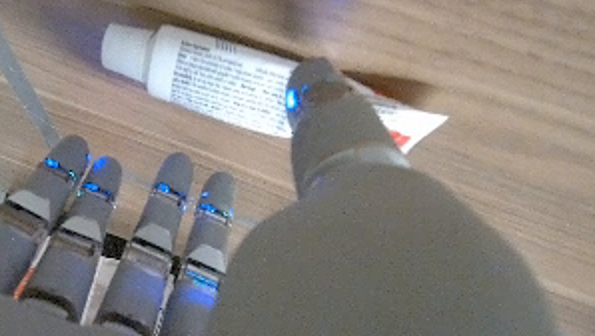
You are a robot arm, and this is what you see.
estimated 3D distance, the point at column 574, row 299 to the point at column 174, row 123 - 24.1 cm
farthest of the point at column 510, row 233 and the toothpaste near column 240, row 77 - The point at column 510, row 233
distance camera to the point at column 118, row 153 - 29.0 cm
